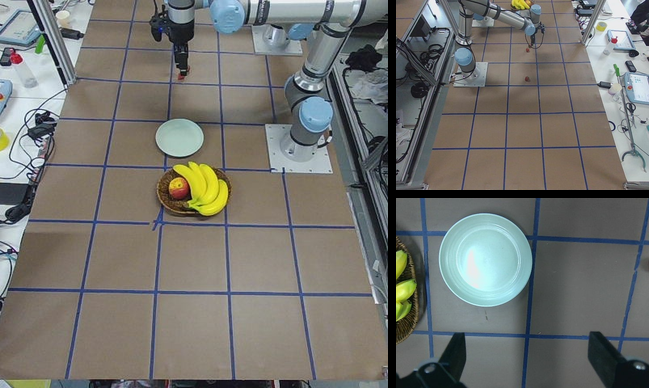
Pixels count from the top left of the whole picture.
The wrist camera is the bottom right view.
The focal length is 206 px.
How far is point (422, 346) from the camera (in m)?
0.513
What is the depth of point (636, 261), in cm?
46.7
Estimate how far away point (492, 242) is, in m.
0.443
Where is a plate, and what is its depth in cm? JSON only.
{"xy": [485, 260], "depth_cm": 45.2}
